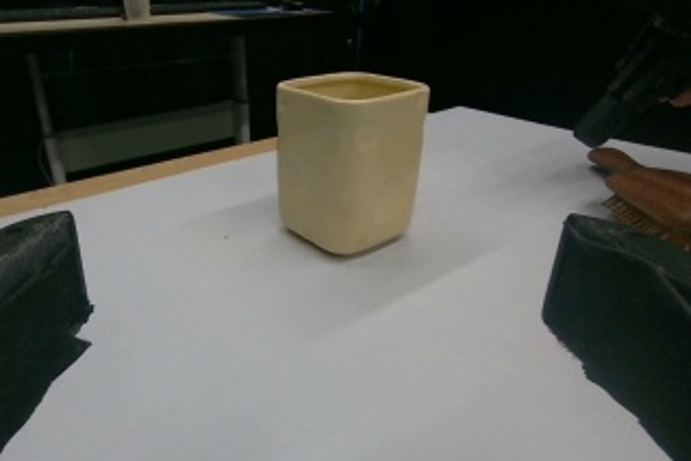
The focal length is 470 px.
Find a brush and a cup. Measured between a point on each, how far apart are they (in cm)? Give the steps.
Brush: at (670, 203), depth ≈ 31.0 cm
Cup: at (350, 114), depth ≈ 27.8 cm
Offset across the image ≈ 22.2 cm
Depth offset = 31.0 - 27.8 = 3.2 cm
Distance = sqrt(offset across the image^2 + depth offset^2) = sqrt(22.2^2 + 3.2^2) = 22.4 cm
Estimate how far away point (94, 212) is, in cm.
40.9
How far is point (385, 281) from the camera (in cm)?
30.9
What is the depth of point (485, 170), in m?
0.486
